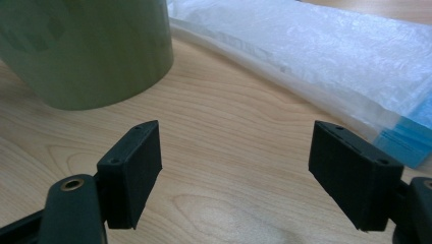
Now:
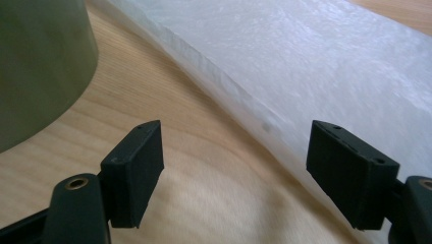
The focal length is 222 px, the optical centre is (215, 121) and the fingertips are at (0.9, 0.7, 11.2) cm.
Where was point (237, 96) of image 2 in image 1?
[264, 57]
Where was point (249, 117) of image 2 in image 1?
[273, 68]
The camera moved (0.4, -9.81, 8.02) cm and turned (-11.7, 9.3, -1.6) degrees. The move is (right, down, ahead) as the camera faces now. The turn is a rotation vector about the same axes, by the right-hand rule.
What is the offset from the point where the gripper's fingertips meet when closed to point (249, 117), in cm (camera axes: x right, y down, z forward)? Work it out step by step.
In image 1: (273, 68)
Lens distortion: small
Without the rotation = (273, 68) rotated by (11.7, -9.3, 1.6) degrees = (241, 21)
Shift in y = 21 − 117 = -96 px
Pixels from centre = 21 − 121 = -100 px
Depth = (focal length × move down − pixels from centre × move ahead) / shift = (222 × (-9.81) − (-100) × 8.02) / (-96) = (-2177.82 − (-802)) / (-96) = -1375.82 / (-96) = 14.3 cm
Right of the camera = (x − centre x) × depth / focal length = (249 − 215) × 14.3 / 222 = 2.2 cm
Down from the camera = (y − centre y) × depth / focal length = (117 − 121) × 14.3 / 222 = -0.3 cm
Offset = (right, down, depth) − fingertips = (2.2, -0.3, 14.3) − (0.9, 0.7, 11.2) = (1.3, -1.0, 3.1) cm
Would the fingertips close on that exact spot? no
